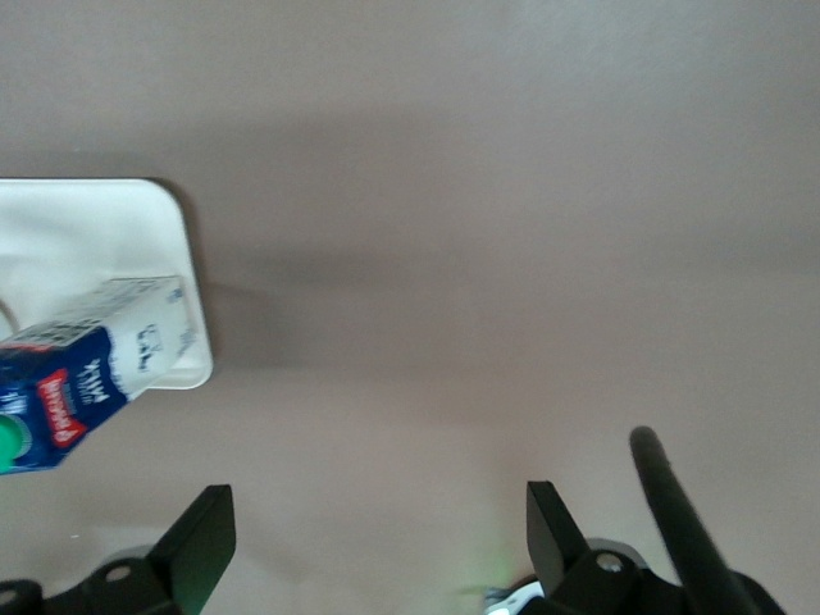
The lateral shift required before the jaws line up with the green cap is 9 inches left.
